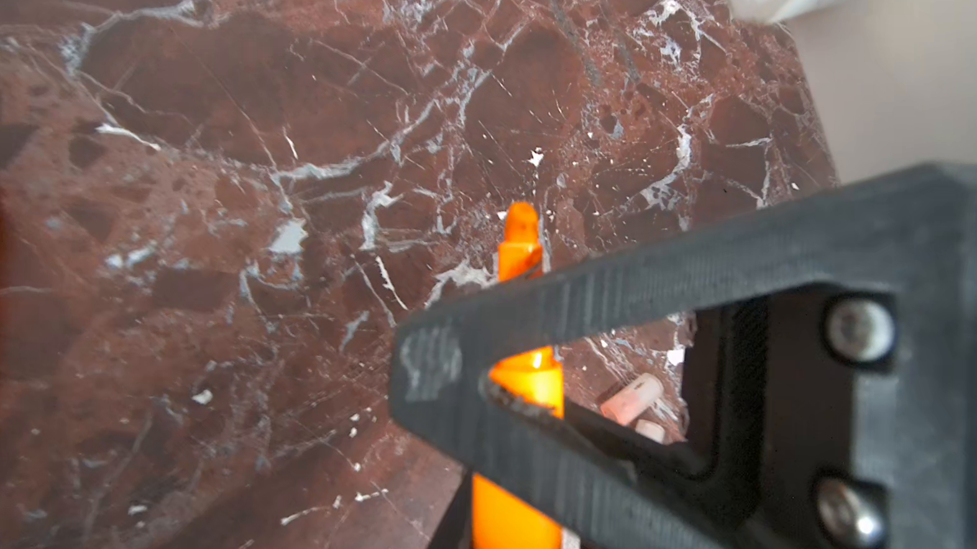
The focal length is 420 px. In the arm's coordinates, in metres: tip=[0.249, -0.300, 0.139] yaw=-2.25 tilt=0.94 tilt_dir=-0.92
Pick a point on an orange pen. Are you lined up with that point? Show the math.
Orange pen: at (518, 536)
Going straight down, the gripper lands at: (448, 478)
Gap right in the image ≈ -0.009 m (measured parallel to the ground, though from here the point appears right of the landing spot)
Gap up in the image ≈ -0.005 m
Image right, in the arm's axes = (cos(yaw), sin(yaw)) = (cos(-2.25), sin(-2.25)) = (-0.628, -0.778)
Image up, in the arm's axes = (-sin(yaw), cos(yaw)) = (0.778, -0.628)
Move = gap right · image right + gap up · image up = -0.009 · (-0.628, -0.778) + (-0.005) · (0.778, -0.628) = (0.002, 0.010) m
New position = tip + move = (0.249, -0.300) + (0.002, 0.010) = (0.251, -0.290) m
Distance to move = √(0.002² + 0.010²) = 0.010 m
Lined up (within 0.02 m)? 0.010 < 0.02, so yes
